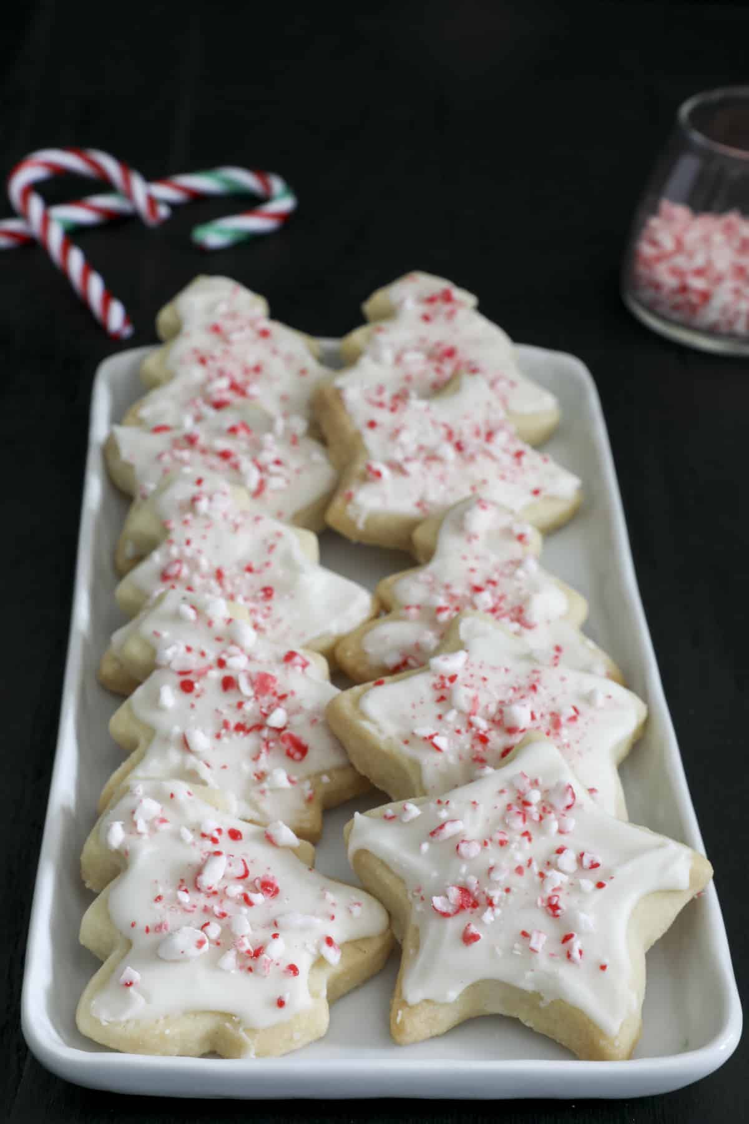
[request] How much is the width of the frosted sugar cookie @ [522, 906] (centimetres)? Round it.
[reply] Around 7 cm across.
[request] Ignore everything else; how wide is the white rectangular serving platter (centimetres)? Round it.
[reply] About 16 cm across.
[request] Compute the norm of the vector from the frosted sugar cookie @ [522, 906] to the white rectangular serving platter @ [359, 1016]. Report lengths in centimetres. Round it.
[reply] About 5 cm, straight-line.
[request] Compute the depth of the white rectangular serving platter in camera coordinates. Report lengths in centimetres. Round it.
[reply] Its depth is about 48 cm.
